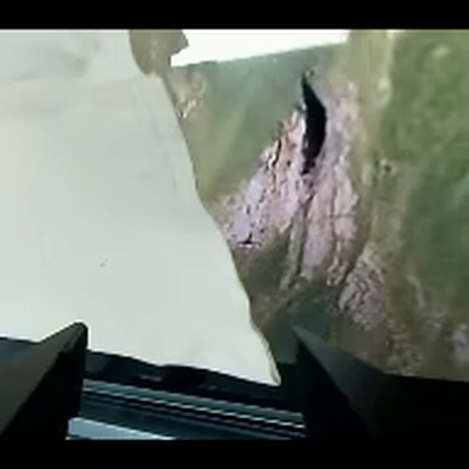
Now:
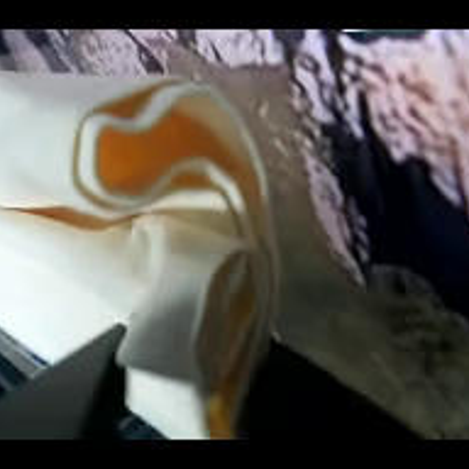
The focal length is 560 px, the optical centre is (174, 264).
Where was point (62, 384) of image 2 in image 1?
on the gripper
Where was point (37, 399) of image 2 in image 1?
on the gripper
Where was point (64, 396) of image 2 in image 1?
on the gripper
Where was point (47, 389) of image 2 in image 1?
on the gripper
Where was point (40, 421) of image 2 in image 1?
on the gripper
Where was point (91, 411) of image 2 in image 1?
on the gripper
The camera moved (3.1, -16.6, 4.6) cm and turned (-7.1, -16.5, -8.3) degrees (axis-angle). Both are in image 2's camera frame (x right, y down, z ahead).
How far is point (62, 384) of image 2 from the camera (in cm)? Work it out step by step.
Match in image 1: it moves with the camera, so can't triangulate
Depth ≈ 12.9 cm
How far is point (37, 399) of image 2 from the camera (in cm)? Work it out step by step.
Match in image 1: it moves with the camera, so can't triangulate
Depth ≈ 12.1 cm
